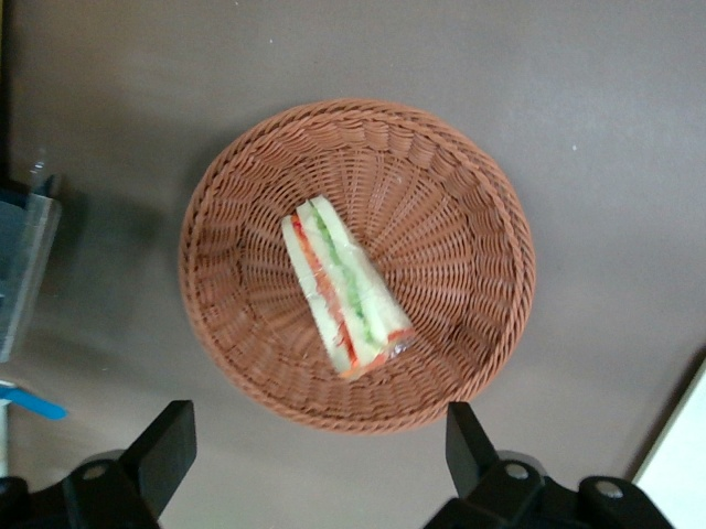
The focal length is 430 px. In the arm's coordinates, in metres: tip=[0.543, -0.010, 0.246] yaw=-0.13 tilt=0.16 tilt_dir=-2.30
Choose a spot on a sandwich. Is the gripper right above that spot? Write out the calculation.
Sandwich: at (342, 287)
Where the gripper would land: (357, 278)
Gap right in the image ≈ -0.011 m
Gap up in the image ≈ -0.004 m
Image right, in the arm's axes = (cos(yaw), sin(yaw)) = (cos(-0.13), sin(-0.13)) = (0.992, -0.130)
Image up, in the arm's axes = (-sin(yaw), cos(yaw)) = (0.130, 0.992)
Move = gap right · image right + gap up · image up = -0.011 · (0.992, -0.130) + (-0.004) · (0.130, 0.992) = (-0.011, -0.003) m
Target = tip + move = (0.543, -0.010) + (-0.011, -0.003) = (0.532, -0.013) m
Length of the move = √((-0.011)² + (-0.003)²) = 0.011 m
Lined up (within 0.02 m)? 0.011 < 0.02, so yes
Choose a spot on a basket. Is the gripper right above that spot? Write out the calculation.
Basket: at (463, 197)
Where the gripper would land: (357, 278)
Gap right in the image ≈ 0.084 m
Gap up in the image ≈ 0.052 m
Image right, in the arm's axes = (cos(yaw), sin(yaw)) = (cos(-0.13), sin(-0.13)) = (0.992, -0.130)
Image up, in the arm's axes = (-sin(yaw), cos(yaw)) = (0.130, 0.992)
Move = gap right · image right + gap up · image up = 0.084 · (0.992, -0.130) + 0.052 · (0.130, 0.992) = (0.090, 0.041) m
Target = tip + move = (0.543, -0.010) + (0.090, 0.041) = (0.633, 0.031) m
Length of the move = √(0.090² + 0.041²) = 0.099 m
Lined up (within 0.02 m)? 0.099 ≥ 0.02, so no
